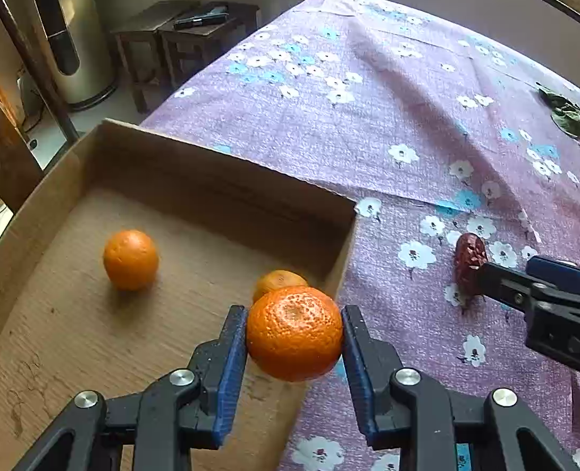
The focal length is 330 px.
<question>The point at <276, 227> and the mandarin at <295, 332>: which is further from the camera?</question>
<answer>the point at <276, 227></answer>
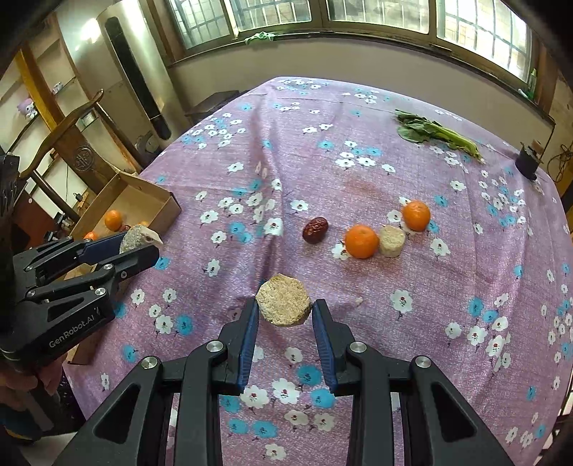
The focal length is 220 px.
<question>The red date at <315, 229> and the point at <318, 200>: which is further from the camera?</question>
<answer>the point at <318, 200></answer>
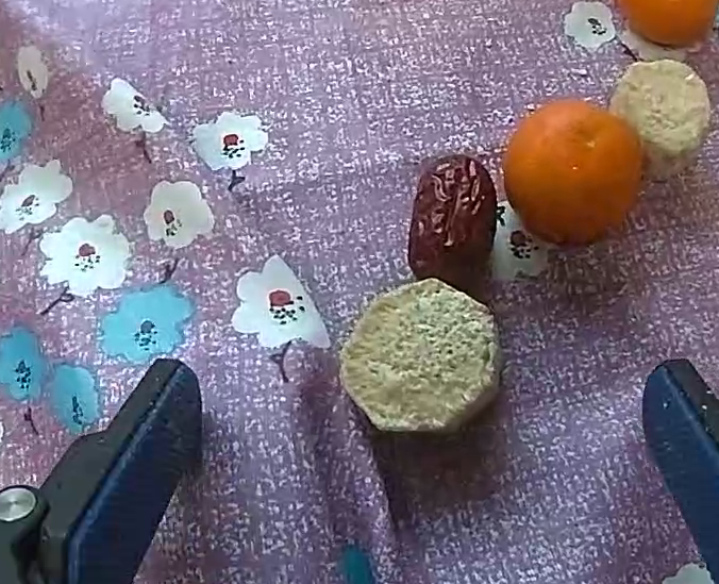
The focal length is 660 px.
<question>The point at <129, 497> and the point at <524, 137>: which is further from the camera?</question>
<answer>the point at <524, 137></answer>
